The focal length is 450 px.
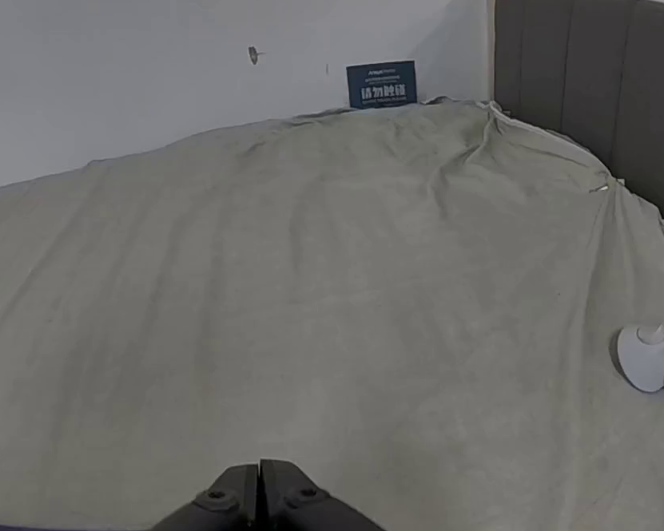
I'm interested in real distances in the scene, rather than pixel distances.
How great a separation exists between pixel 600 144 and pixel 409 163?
0.331m

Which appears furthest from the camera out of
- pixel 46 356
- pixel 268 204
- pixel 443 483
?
pixel 268 204

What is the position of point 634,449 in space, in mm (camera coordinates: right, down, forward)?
(256, 148, 307)

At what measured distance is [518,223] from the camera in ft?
1.880

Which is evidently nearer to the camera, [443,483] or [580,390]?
[443,483]

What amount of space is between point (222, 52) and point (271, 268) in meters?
0.713

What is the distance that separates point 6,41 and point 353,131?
907 mm

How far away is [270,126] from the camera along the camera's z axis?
39.83 inches

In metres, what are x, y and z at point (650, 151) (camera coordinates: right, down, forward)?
(0.462, -0.160, 0.543)

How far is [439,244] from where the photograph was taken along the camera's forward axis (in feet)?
1.821

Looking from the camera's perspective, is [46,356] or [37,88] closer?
[46,356]

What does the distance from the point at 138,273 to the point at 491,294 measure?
0.433m

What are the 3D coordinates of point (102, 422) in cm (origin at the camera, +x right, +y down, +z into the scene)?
(-21.0, 14.7, 36.9)

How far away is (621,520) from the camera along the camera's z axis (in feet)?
0.864

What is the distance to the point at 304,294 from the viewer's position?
50.3 centimetres

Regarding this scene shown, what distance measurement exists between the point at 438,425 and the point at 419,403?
26 mm

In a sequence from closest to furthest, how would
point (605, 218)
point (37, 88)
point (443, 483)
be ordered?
point (443, 483), point (605, 218), point (37, 88)

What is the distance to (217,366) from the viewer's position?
423 millimetres

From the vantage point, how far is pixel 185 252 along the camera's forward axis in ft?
1.933

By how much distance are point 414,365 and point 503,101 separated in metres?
0.808

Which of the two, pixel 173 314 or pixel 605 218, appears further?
pixel 605 218

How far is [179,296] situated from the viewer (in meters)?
0.513

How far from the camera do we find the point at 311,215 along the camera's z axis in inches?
25.17
